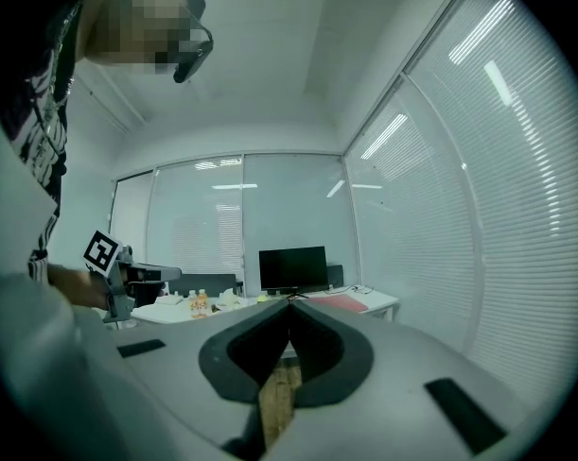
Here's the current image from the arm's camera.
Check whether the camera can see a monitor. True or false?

true

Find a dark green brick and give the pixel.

not in view

